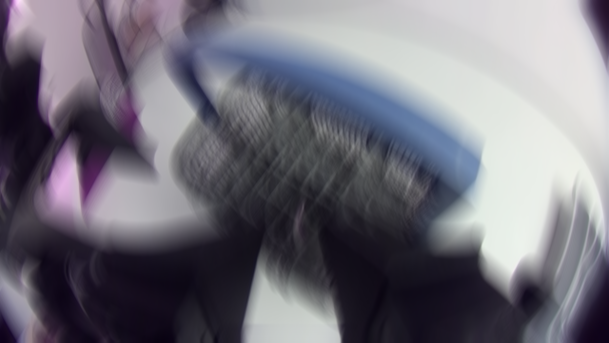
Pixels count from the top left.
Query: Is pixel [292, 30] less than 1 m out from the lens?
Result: yes
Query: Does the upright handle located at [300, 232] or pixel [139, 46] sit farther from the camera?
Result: pixel [139, 46]
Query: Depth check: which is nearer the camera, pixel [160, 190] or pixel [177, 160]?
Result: pixel [177, 160]
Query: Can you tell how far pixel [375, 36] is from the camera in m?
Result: 0.406 m
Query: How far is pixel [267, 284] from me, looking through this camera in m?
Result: 0.234 m
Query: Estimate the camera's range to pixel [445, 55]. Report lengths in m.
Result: 0.338 m
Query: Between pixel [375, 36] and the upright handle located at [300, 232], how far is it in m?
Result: 0.457 m
